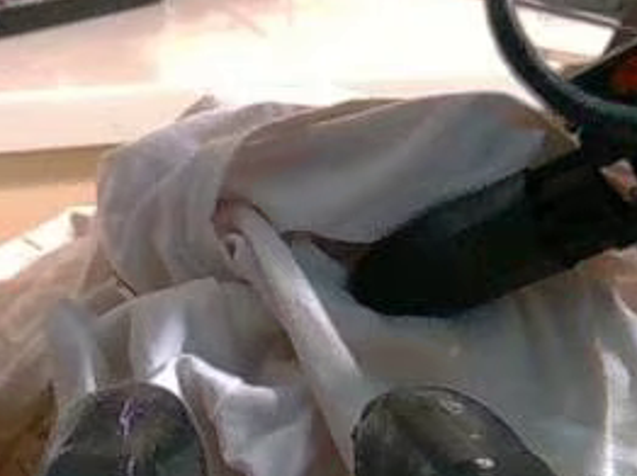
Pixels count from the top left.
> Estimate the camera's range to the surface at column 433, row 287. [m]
0.286 metres
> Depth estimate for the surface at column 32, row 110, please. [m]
0.615 metres
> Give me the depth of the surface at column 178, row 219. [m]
0.307 metres
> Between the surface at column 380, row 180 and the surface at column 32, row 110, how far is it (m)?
0.381 metres
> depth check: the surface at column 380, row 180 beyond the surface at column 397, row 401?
Yes
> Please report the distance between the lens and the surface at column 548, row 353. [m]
0.292 metres
